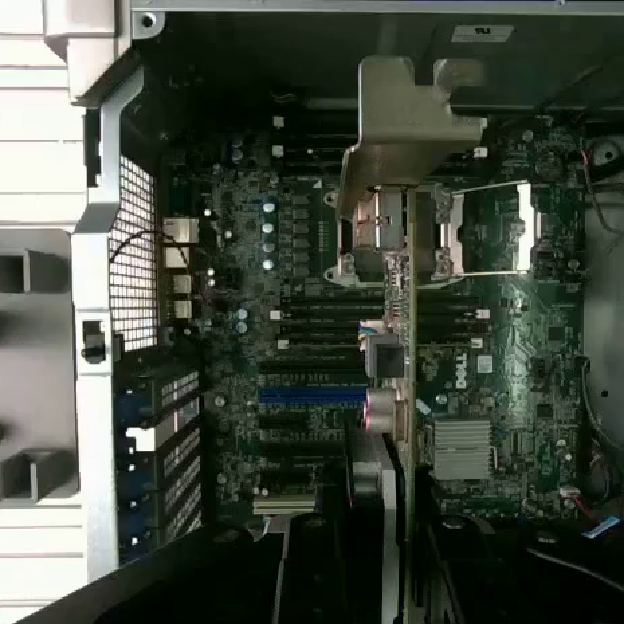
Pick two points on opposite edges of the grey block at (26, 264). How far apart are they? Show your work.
Actual span ≈ 3.0 cm
Endpoints: (26, 248), (26, 293)
Span in pixels = 293 - 248 = 45 px
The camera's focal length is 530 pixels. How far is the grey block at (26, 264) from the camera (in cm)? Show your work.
Depth = focal length · actual span / span in pixels = 530 · 3.0 / 45 = 35.3 cm
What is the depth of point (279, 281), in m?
0.388
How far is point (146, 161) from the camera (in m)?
0.326
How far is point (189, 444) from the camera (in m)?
0.353
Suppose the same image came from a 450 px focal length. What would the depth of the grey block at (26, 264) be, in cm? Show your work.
Depth = focal length · actual span / span in pixels = 450 · 3.0 / 45 = 30.0 cm
